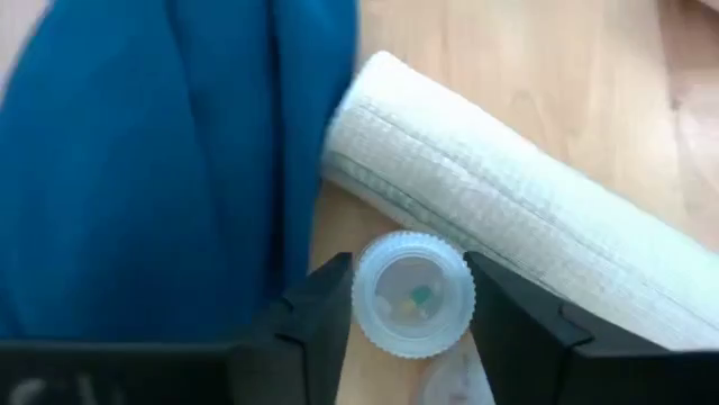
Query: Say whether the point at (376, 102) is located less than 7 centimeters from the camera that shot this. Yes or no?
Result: No
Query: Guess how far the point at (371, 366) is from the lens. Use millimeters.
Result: That's 141 millimeters.
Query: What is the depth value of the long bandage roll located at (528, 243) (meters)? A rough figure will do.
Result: The depth is 0.10 meters.
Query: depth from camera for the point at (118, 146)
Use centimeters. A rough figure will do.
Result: 8 centimeters, roughly.
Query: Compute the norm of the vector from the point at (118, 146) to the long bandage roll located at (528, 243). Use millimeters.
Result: Estimated: 106 millimeters.
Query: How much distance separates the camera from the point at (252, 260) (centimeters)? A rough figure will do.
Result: It's roughly 10 centimeters from the lens.
